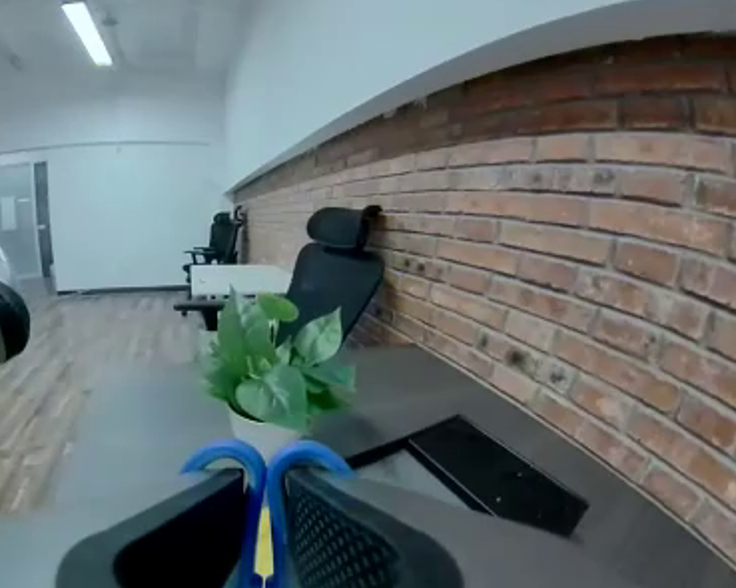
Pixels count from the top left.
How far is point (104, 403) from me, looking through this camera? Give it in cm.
I'd estimate 35.7 cm.

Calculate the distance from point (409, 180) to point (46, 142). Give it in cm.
453.6 cm or so.

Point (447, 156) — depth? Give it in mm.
782 mm from the camera.

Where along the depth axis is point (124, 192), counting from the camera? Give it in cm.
295.3 cm.

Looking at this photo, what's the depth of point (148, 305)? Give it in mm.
Maybe 2894 mm.

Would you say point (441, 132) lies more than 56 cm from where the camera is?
Yes

